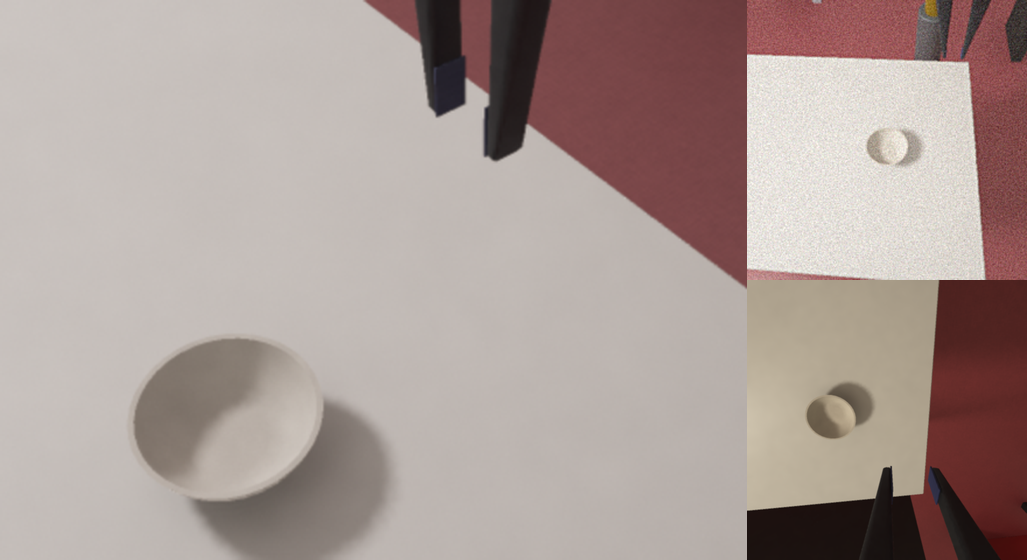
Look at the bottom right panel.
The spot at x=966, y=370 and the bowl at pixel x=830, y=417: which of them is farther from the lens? The spot at x=966, y=370.
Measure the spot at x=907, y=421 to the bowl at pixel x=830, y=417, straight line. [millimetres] About 161 millimetres.
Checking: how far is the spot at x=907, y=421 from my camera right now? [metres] About 0.355 metres.
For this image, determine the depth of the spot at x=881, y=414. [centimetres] About 34.4 centimetres.
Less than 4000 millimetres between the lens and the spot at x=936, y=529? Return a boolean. True
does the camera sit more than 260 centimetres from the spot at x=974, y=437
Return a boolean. False
